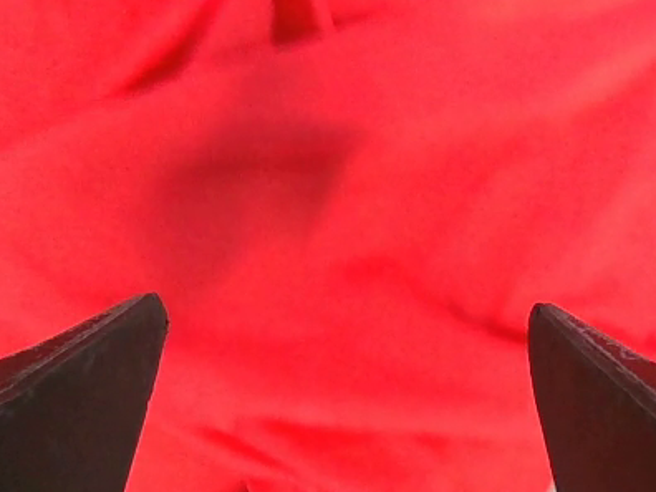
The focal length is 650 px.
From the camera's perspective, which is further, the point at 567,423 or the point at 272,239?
the point at 272,239

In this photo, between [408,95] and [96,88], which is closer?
[96,88]

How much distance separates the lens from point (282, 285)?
0.240 meters

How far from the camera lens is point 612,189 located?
0.938 ft

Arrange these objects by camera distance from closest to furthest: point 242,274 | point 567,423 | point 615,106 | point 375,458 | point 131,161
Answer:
1. point 567,423
2. point 131,161
3. point 242,274
4. point 375,458
5. point 615,106

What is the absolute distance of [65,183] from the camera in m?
0.202

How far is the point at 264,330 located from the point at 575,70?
0.161 metres

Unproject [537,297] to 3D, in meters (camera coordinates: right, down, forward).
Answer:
(0.093, 0.023, 0.282)

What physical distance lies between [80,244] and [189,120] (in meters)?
0.052

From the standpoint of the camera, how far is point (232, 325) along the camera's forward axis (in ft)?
0.754

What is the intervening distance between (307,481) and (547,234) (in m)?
0.145

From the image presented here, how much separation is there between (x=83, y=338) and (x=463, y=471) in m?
0.204

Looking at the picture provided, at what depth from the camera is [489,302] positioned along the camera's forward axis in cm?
27.5

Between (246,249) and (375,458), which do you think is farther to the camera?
(375,458)

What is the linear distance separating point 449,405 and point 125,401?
0.151 m

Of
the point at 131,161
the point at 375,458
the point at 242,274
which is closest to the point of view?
the point at 131,161

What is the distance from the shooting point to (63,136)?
201 mm

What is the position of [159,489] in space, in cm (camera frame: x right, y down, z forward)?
(-6.5, 9.5, 25.7)

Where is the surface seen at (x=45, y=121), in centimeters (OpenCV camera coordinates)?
(-9.7, -4.3, 22.8)

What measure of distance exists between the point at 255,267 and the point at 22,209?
7.7cm

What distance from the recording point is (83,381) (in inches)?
4.40

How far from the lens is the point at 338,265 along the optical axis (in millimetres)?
252

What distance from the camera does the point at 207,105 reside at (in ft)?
0.696
